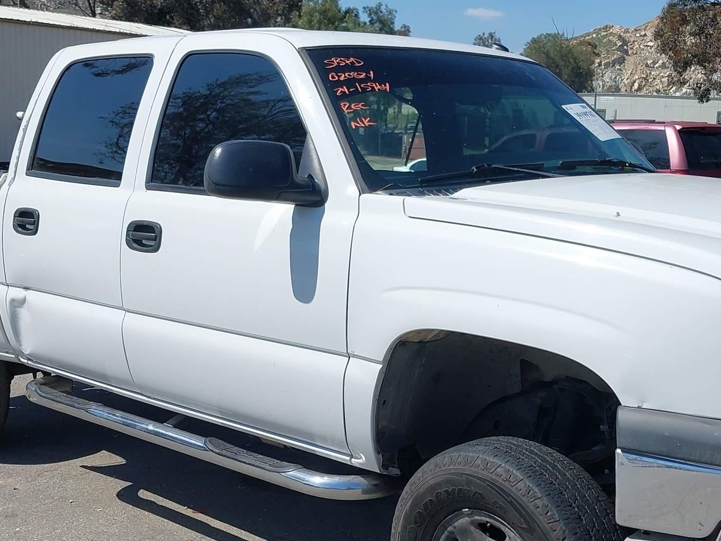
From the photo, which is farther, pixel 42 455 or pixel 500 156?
pixel 42 455

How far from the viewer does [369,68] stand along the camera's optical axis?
402cm

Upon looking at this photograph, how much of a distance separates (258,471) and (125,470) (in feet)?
6.31

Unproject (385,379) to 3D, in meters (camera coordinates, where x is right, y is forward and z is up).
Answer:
(0.08, 3.39, -0.34)

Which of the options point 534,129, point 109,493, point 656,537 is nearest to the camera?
point 656,537

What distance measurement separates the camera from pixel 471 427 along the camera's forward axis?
376cm

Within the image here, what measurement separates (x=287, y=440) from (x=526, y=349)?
973 mm

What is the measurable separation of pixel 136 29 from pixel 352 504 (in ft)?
68.1

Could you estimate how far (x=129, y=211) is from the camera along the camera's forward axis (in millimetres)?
4304

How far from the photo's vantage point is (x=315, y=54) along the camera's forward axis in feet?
13.0

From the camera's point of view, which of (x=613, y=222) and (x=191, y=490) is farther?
(x=191, y=490)

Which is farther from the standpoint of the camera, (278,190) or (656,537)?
(278,190)

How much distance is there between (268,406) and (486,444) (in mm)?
927

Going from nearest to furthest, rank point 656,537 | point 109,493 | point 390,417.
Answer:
point 656,537 → point 390,417 → point 109,493

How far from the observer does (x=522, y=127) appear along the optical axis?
4159 mm

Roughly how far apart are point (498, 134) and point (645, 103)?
49.2m

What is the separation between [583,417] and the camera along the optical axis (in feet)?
11.8

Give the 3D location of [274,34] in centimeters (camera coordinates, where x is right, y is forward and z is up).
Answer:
(-32, 411, 88)

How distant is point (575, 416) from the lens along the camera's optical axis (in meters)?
3.56

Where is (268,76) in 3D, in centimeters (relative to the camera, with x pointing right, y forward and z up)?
(-34, 405, 71)

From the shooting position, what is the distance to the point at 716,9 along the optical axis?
33.3 metres

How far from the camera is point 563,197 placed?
342 centimetres

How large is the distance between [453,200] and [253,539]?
6.45 feet
